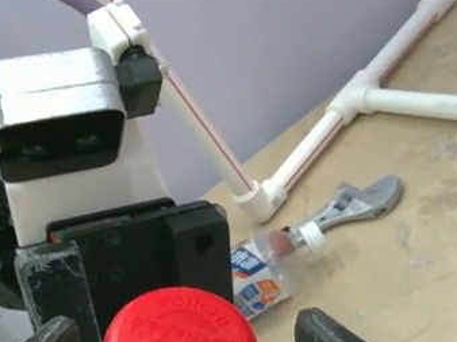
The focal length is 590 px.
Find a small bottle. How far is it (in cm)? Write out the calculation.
Pixel: (265, 276)
Edges: (259, 234), (293, 293)
Apparent size = sqrt((293 - 259)**2 + (293 - 234)**2) = 68 px
Physical size ~ 7.8 cm
Depth = focal length * physical size / apparent size = 590 * 7.8 / 68 = 67.7 cm
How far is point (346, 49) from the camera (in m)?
0.791
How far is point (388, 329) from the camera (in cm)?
56.1
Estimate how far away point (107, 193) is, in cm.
20.7
